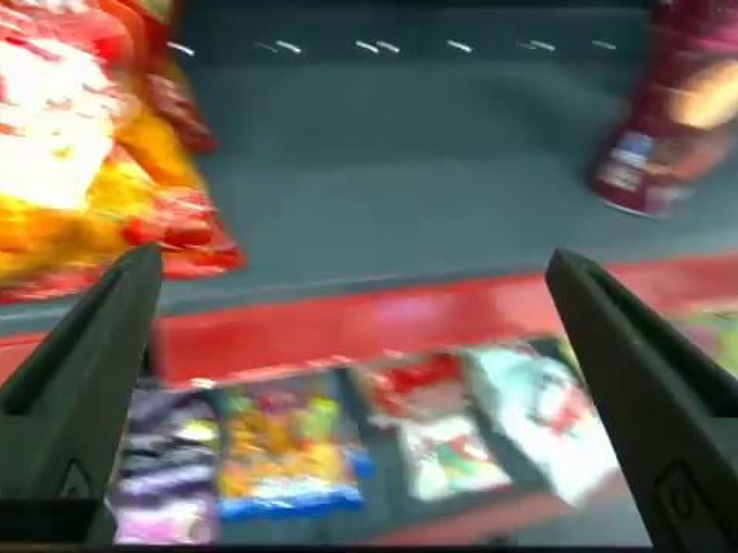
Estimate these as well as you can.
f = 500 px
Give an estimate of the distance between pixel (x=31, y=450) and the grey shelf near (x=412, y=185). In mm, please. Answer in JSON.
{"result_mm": 321}
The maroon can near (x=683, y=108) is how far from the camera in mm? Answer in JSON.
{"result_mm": 327}
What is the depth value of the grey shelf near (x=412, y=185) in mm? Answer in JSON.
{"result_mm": 365}
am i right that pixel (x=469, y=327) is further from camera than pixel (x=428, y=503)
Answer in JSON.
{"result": false}
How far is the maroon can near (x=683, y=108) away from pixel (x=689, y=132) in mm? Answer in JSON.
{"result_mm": 18}
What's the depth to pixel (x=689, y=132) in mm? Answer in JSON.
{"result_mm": 336}
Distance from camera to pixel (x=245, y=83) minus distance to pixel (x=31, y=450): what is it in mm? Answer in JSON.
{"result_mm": 372}
